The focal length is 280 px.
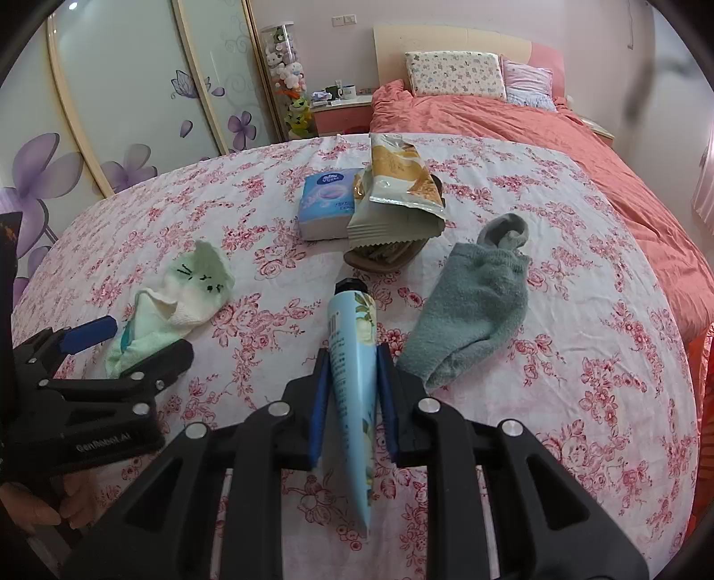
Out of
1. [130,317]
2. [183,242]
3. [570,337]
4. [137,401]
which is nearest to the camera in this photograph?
[137,401]

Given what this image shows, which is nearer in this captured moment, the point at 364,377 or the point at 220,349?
the point at 364,377

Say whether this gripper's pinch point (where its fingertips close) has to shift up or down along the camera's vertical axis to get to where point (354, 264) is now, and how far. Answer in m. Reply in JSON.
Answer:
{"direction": "up", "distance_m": 0.051}

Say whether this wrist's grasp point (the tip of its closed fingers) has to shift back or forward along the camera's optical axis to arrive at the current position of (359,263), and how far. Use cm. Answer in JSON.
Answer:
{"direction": "forward", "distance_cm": 2.2}

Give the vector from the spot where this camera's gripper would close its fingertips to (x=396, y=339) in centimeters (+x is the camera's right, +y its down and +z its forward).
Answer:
(2.0, -1.3, 0.6)

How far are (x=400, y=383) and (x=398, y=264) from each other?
7.9cm

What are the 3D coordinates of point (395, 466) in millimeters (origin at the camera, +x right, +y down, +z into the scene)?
(17, 73, 97)

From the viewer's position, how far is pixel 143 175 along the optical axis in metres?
0.830

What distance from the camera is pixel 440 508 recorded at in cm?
4.3

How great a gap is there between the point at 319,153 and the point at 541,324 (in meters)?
0.284

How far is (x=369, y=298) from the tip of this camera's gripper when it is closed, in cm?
3.4

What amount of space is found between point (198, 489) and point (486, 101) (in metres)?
1.928

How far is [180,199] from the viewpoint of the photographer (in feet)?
0.960

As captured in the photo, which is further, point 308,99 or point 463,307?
point 308,99

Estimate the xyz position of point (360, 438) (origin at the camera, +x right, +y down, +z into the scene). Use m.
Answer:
(0.002, 0.053, 0.089)

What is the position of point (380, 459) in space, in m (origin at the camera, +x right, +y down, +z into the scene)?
(0.011, 0.070, 0.099)

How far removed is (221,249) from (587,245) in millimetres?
297

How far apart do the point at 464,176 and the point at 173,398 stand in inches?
11.31

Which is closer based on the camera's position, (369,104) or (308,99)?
(369,104)

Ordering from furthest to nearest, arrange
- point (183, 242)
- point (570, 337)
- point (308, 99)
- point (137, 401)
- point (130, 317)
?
point (308, 99) → point (183, 242) → point (130, 317) → point (570, 337) → point (137, 401)

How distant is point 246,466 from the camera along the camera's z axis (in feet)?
0.178

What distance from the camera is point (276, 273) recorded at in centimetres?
17.6

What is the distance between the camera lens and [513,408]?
0.338ft

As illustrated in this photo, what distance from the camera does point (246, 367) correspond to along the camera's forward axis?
0.441ft

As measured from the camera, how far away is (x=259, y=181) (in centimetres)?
27.0

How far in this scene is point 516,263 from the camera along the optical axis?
0.129m
